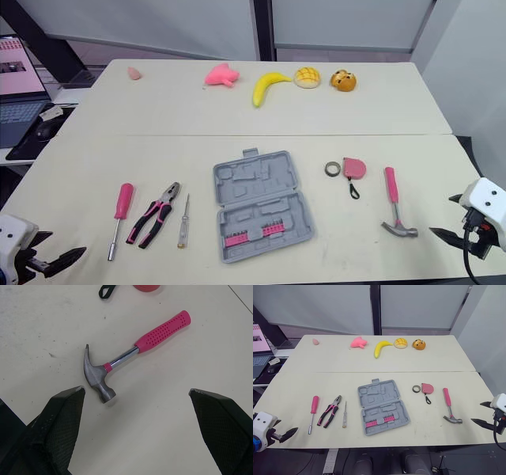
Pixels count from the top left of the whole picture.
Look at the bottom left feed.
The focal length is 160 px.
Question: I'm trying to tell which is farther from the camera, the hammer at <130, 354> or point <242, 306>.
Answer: It's point <242, 306>.

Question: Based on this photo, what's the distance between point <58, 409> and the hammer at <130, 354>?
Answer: Roughly 15.4 cm in a straight line.

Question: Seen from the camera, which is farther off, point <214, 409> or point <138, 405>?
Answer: Point <138, 405> lies farther out.

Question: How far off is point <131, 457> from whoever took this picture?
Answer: The camera is 19.6 cm from point <131, 457>.

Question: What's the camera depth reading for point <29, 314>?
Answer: The depth is 19.4 cm.

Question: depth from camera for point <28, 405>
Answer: Point <28, 405> sits about 17.9 cm away.

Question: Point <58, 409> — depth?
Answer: Maybe 6.6 cm.

